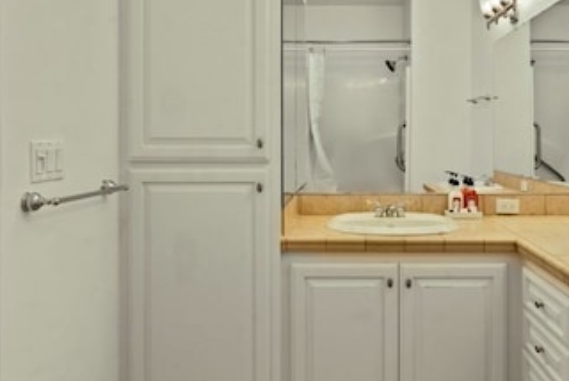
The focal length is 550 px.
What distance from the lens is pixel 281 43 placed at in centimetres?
211

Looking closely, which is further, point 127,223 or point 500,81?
point 500,81

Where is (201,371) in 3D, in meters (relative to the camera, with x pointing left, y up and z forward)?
(0.31, -0.69, 2.20)

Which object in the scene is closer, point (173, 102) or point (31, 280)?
point (31, 280)

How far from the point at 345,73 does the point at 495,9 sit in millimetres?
808

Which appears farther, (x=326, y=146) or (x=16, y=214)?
(x=326, y=146)

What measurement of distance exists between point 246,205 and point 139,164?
434 mm

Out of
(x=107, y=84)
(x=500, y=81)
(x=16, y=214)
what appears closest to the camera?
(x=16, y=214)

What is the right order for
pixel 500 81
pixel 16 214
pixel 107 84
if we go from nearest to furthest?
1. pixel 16 214
2. pixel 107 84
3. pixel 500 81

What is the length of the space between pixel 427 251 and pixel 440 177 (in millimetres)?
649

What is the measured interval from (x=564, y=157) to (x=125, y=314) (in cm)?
212

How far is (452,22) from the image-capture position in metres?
2.62

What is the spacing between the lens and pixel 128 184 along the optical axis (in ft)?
7.07

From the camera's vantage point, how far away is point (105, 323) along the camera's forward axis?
2.08 meters

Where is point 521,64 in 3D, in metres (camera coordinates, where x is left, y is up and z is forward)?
(-1.18, 0.62, 2.59)

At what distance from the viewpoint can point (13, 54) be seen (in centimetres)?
146

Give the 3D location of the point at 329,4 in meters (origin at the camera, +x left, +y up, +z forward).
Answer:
(-0.23, 0.93, 2.67)

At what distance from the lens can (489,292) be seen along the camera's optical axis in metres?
2.12

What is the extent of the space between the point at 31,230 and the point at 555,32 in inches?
95.2

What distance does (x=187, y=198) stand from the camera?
2.15m

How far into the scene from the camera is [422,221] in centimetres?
247

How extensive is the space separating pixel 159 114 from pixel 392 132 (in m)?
1.14

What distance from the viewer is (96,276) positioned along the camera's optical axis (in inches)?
78.2
